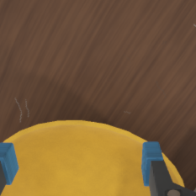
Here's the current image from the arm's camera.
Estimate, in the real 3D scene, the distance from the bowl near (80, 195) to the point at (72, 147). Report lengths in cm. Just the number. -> 5
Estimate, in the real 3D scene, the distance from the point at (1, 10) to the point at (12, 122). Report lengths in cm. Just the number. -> 9
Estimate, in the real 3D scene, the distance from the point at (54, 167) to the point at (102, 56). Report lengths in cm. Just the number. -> 10
